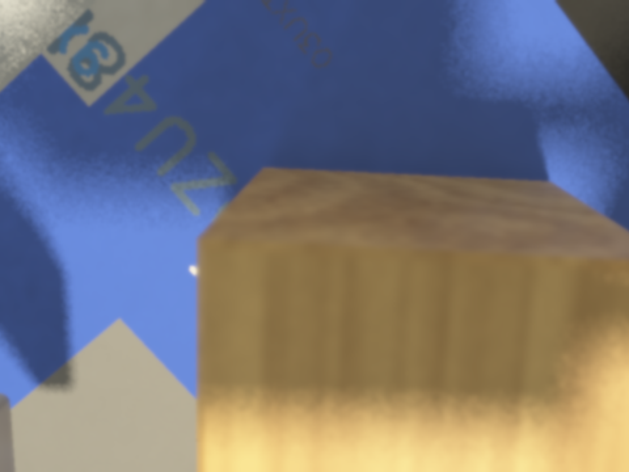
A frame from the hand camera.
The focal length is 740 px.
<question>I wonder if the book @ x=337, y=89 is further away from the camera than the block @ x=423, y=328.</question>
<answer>Yes.</answer>
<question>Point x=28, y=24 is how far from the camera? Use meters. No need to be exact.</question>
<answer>0.15 meters.</answer>
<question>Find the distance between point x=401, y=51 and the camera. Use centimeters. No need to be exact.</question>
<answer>12 centimeters.</answer>
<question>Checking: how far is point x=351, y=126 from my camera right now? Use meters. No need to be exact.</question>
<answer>0.12 meters.</answer>
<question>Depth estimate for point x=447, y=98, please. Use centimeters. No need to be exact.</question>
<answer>12 centimeters.</answer>
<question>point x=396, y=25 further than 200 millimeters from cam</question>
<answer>No.</answer>
